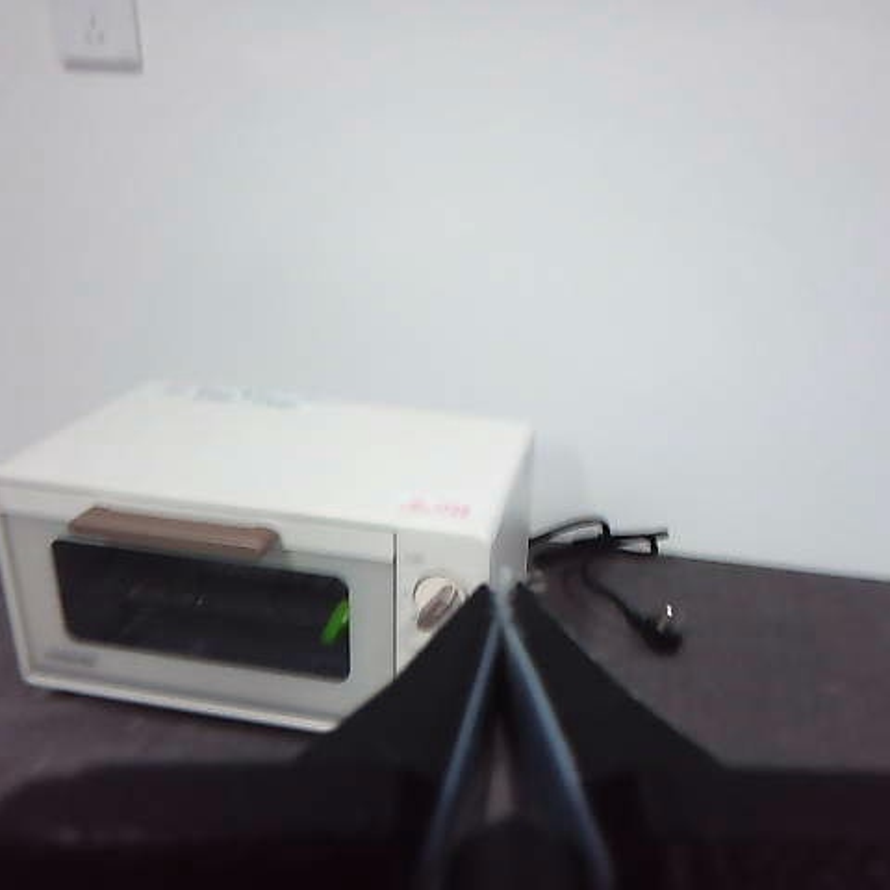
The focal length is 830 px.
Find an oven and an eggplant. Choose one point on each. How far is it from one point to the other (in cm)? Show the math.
Oven: pixel (267, 475), depth ≈ 60.4 cm
Eggplant: pixel (336, 623), depth ≈ 58.6 cm
Difference in the image plane ≈ 11.6 cm
Depth difference = 60.4 - 58.6 = 1.8 cm
Total distance = √(difference in the image plane² + depth difference²) = √(11.6² + 1.8²) = 11.7 cm
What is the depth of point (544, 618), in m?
0.116
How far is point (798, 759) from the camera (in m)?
0.657
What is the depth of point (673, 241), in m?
0.807
